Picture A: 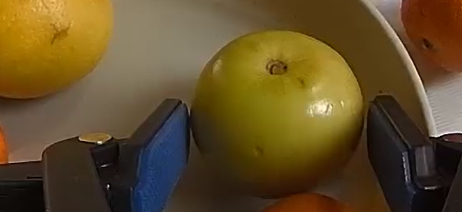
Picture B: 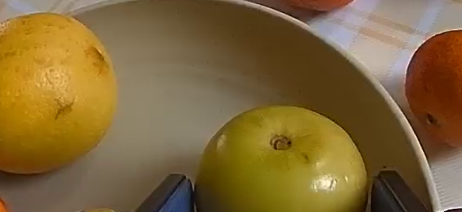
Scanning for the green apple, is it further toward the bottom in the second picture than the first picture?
Yes.
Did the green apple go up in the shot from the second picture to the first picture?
Yes.
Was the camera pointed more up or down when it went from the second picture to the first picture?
Down.
